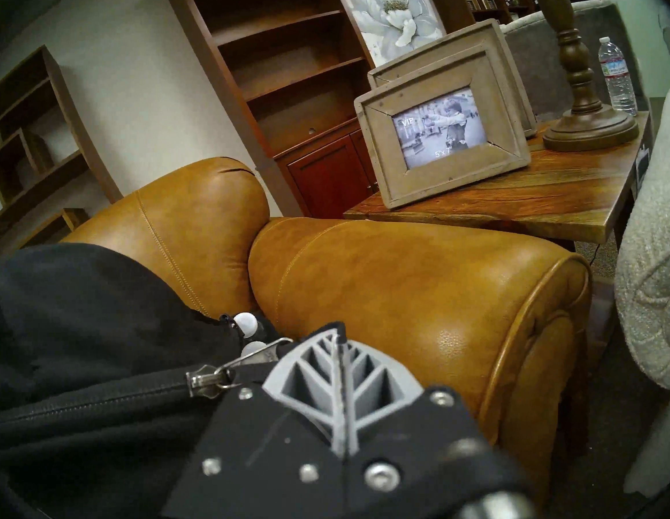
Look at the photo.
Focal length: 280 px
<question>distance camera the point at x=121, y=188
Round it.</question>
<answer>141 cm</answer>
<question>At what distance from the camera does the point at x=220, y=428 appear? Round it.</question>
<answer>6 cm</answer>
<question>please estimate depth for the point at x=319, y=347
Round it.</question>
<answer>10 cm</answer>
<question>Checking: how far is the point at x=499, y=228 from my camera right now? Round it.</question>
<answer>38 cm</answer>
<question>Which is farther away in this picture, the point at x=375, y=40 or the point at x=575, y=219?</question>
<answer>The point at x=375, y=40</answer>
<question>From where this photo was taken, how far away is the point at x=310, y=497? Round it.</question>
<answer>5 cm</answer>
